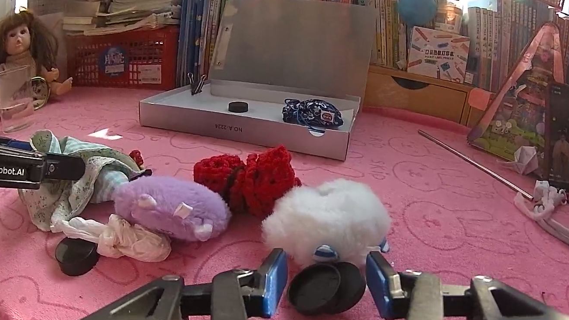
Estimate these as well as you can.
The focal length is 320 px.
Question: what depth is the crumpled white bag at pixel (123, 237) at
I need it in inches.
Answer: Approx. 6.7 inches.

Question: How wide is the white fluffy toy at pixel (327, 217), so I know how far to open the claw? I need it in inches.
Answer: Approx. 3.3 inches.

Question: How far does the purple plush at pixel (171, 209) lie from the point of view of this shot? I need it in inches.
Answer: Approx. 6.6 inches.

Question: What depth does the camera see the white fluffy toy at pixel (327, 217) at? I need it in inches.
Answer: Approx. 7.7 inches.

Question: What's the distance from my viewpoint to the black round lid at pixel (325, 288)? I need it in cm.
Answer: Approx. 17.2 centimeters.

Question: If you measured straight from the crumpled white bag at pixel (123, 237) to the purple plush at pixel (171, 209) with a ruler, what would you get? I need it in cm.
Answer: Approx. 4.3 centimeters.

